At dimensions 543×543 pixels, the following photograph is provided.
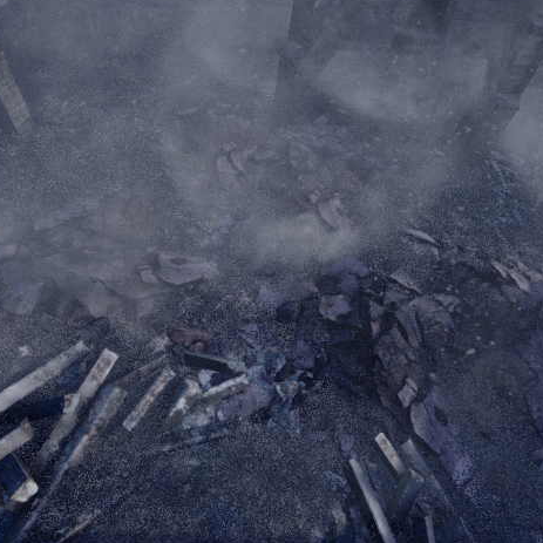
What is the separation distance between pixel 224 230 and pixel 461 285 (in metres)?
4.79

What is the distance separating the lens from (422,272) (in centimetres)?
736

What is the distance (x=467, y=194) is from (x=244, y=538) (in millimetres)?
8278

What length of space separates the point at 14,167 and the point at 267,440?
23.4 ft

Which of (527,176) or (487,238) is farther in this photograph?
(527,176)

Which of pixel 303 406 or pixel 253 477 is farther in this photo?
pixel 303 406

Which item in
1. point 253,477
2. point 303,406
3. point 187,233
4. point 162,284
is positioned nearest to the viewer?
point 253,477

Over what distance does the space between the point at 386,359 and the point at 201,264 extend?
11.7 feet

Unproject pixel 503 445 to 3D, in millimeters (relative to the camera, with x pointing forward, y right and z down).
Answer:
(5705, 3560, 2622)

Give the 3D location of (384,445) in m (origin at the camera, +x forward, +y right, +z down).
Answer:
(5.33, 1.59, 2.38)

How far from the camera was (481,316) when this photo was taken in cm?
655

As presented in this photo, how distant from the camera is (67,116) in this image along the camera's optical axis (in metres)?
9.38

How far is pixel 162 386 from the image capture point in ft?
18.3

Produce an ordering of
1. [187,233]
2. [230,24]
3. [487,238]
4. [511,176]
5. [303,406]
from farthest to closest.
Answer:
[230,24], [511,176], [487,238], [187,233], [303,406]

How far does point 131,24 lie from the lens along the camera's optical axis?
12.4m

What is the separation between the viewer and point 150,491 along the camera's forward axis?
16.4 feet

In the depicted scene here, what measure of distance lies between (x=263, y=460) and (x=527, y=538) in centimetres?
374

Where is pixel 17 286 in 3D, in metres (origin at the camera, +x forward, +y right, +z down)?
(6.19, -3.87, 0.19)

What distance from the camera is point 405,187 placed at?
8951mm

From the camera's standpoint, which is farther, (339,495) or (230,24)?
(230,24)

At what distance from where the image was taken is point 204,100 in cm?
999

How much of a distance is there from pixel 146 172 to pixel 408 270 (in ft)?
19.5

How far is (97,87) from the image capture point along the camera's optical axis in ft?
32.0
